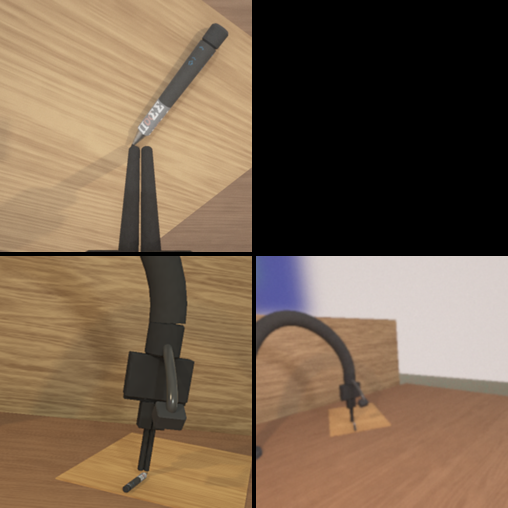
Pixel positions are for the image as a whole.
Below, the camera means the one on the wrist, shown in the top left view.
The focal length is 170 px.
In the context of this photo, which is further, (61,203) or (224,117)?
(61,203)

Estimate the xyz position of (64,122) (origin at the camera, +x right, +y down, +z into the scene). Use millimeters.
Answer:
(-43, -2, 123)

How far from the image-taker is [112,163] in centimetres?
14.4

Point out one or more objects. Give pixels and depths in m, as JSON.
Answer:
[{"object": "pen", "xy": [182, 79], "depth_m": 0.089}]

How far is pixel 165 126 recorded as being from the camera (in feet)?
0.391

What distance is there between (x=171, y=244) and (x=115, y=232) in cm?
8.7

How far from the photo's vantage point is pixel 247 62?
0.296ft

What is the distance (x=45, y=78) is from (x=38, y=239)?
232mm

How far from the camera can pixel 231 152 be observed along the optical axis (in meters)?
0.129

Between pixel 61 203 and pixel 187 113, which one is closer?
pixel 187 113

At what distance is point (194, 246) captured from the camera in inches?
9.23

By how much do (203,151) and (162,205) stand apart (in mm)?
83

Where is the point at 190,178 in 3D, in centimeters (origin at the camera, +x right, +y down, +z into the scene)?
(6.0, 4.9, 15.0)

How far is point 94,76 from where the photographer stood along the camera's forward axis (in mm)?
102

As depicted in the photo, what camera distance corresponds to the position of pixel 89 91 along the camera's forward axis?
10.8cm

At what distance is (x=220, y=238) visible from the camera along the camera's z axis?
0.218 m

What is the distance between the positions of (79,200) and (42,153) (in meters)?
0.069
